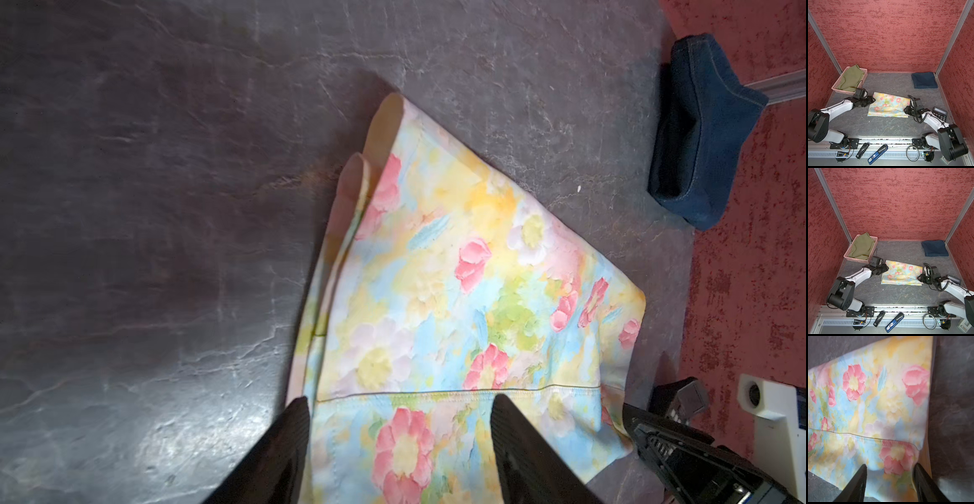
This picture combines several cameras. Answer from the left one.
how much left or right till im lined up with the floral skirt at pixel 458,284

Right by 39mm.

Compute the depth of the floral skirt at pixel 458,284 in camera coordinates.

179mm.

